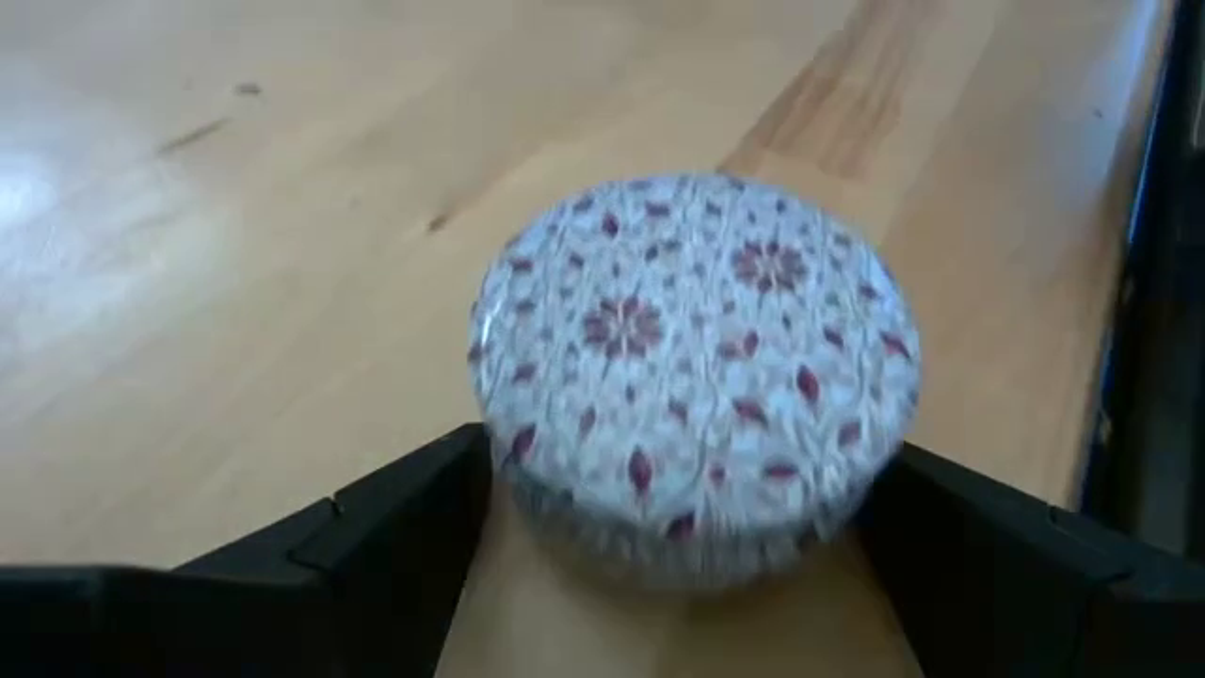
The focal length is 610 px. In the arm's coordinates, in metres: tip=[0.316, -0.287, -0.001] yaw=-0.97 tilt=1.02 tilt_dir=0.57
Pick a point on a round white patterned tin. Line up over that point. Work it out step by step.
Round white patterned tin: at (695, 368)
Going straight down, the gripper lands at: (664, 451)
Error right in the image ≈ 0.000 m
Error up in the image ≈ -0.006 m (as if seen from straight overhead; perspective puts the point's pixel above the landing spot)
Image right, in the arm's axes = (cos(yaw), sin(yaw)) = (cos(-0.97), sin(-0.97)) = (0.565, -0.825)
Image up, in the arm's axes = (-sin(yaw), cos(yaw)) = (0.825, 0.565)
Move = error right · image right + error up · image up = 0.000 · (0.565, -0.825) + (-0.006) · (0.825, 0.565) = (-0.005, -0.003) m
Target = tip + move = (0.316, -0.287) + (-0.005, -0.003) = (0.311, -0.290) m
Length of the move = √((-0.005)² + (-0.003)²) = 0.006 m
Lined up before the move (within 0.02 m)? 0.006 < 0.02, so yes
